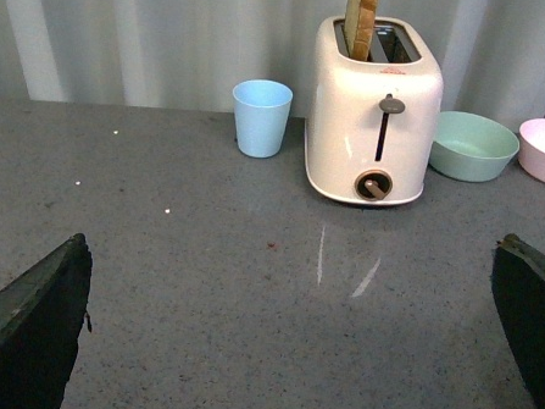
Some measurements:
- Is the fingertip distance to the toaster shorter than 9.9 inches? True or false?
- False.
